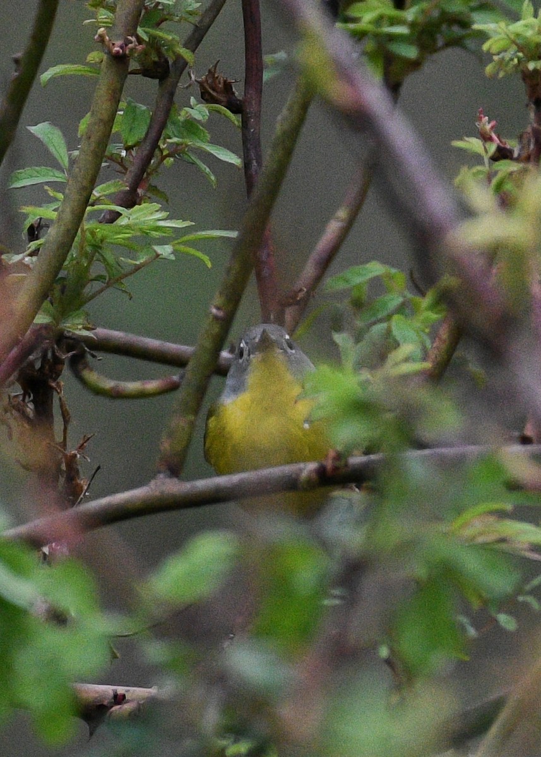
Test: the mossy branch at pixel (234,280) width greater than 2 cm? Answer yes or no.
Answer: No.
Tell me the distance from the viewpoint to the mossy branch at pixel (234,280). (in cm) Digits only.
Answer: 64.3
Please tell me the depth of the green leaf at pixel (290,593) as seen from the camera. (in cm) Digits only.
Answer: 44.2
